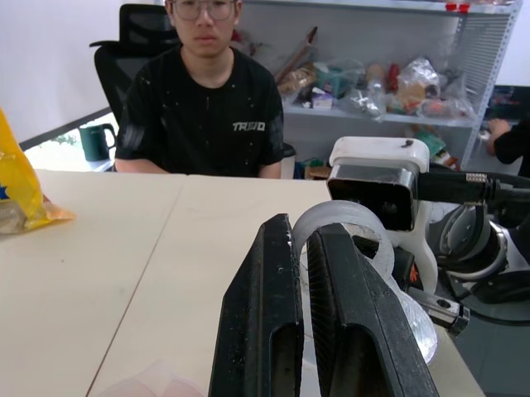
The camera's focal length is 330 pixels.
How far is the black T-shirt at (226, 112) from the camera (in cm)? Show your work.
Real span ≈ 43.5 cm
Edges: (125, 108), (283, 115)
Apparent span = √((283 - 125)² + (115 - 108)²) = 158 px
Distance = focal length · real span / apparent span = 330 · 43.5 / 158 = 90.9 cm
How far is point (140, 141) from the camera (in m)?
0.883
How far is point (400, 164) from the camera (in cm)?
15.4
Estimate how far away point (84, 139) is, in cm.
136.6
